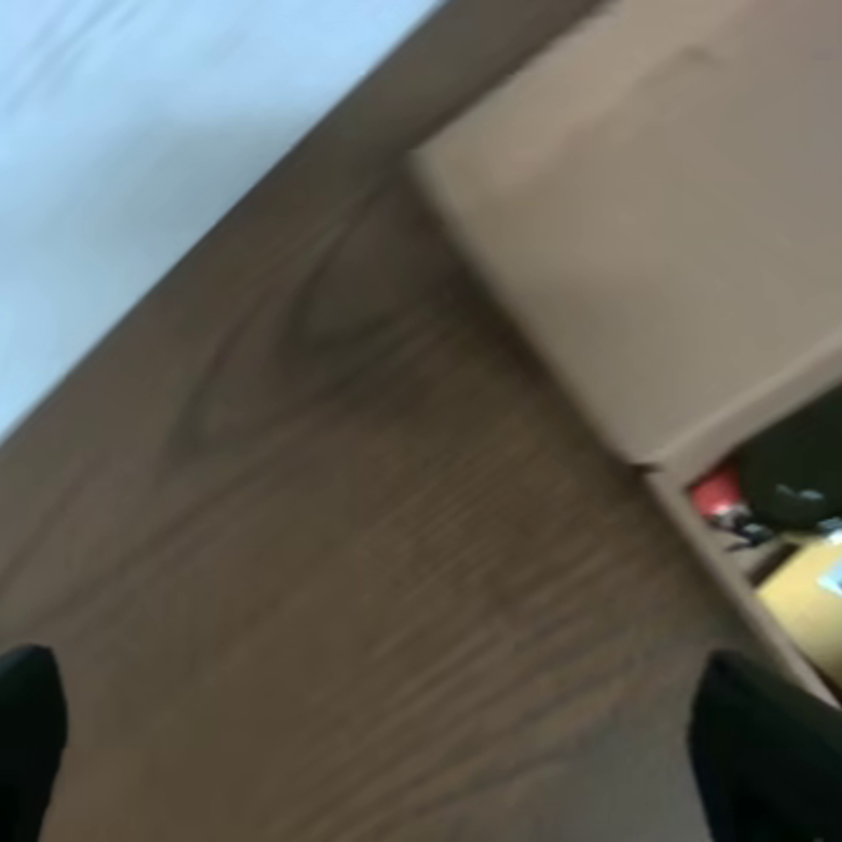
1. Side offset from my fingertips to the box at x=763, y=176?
right by 0.137 m
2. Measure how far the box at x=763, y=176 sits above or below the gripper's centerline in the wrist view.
up by 0.033 m
